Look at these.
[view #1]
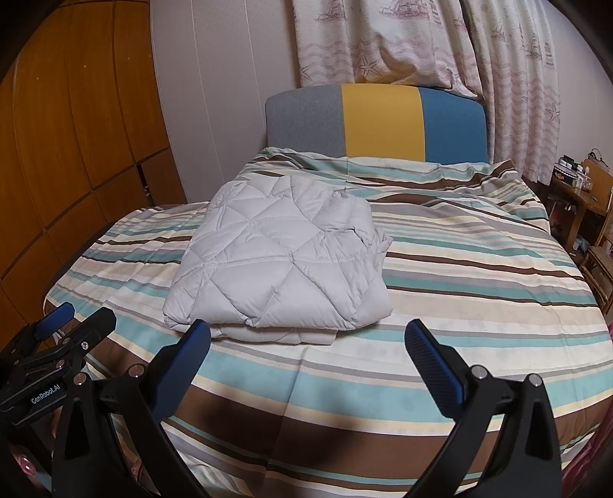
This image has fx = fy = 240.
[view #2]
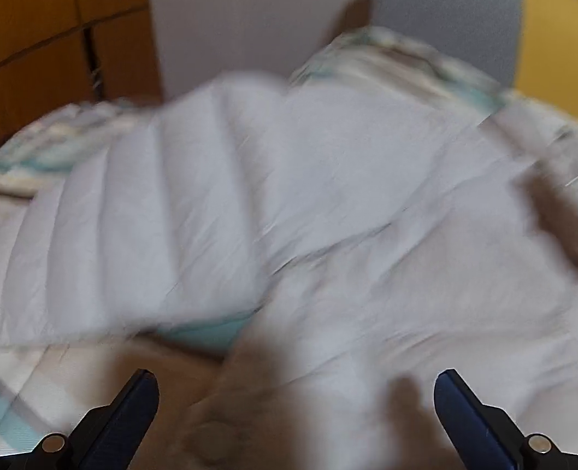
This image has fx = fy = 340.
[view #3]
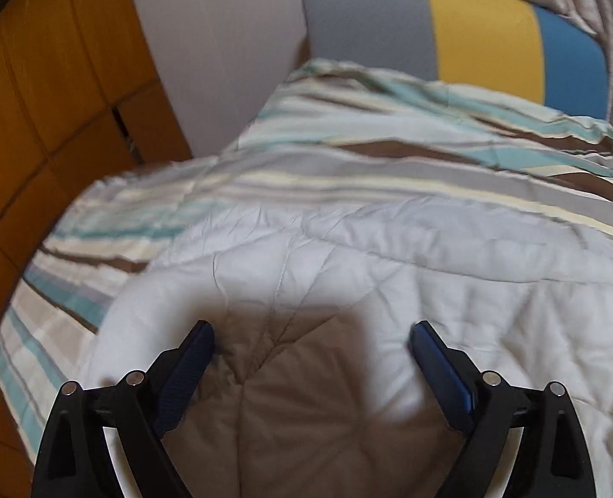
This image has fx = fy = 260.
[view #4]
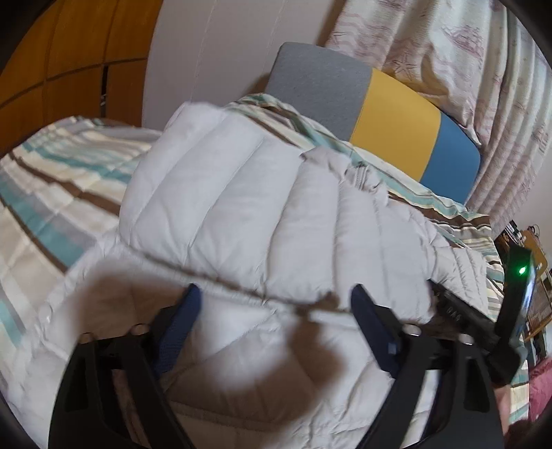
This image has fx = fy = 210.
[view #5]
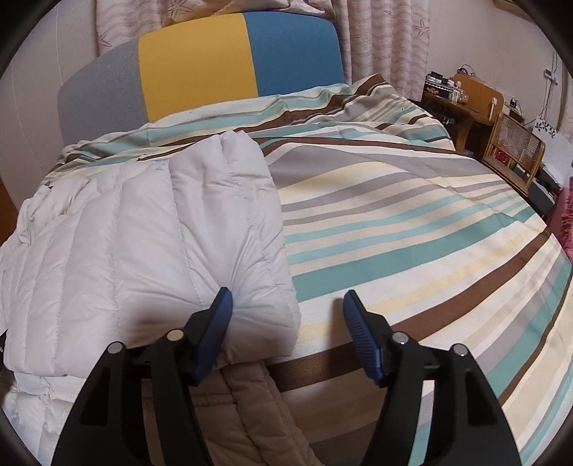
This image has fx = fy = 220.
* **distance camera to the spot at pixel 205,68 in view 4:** 92.3cm
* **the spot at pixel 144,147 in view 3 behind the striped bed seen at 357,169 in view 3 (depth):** 83.5cm
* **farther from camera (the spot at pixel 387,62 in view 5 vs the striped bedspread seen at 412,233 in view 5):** the spot at pixel 387,62 in view 5
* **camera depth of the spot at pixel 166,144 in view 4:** 15.3cm
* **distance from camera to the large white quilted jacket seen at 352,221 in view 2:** 17.7cm
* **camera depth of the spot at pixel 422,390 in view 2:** 12.4cm
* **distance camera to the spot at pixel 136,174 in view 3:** 43.7cm
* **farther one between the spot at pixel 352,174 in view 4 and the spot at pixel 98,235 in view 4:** the spot at pixel 352,174 in view 4
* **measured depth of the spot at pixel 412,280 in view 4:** 18.4cm
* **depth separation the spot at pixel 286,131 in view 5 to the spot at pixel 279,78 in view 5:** 19.4cm
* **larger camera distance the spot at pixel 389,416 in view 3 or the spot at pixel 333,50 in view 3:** the spot at pixel 333,50 in view 3
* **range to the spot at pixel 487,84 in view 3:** 52.8cm
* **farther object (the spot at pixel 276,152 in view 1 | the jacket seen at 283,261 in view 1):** the spot at pixel 276,152 in view 1
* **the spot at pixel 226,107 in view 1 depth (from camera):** 126.4cm
